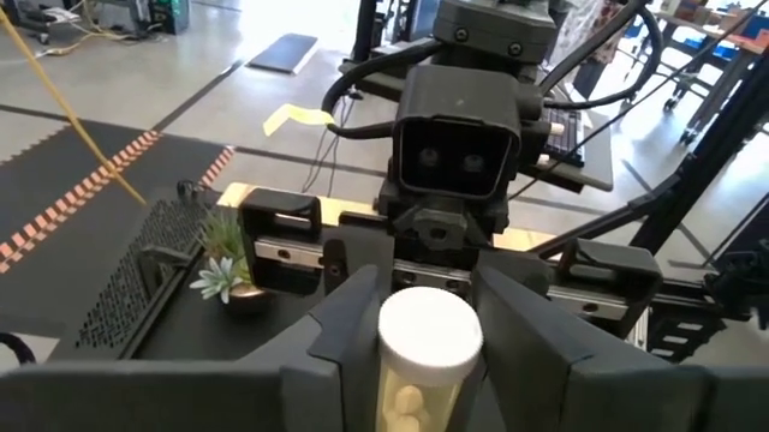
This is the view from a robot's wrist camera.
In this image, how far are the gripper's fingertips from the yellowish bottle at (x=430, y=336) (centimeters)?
2.1cm
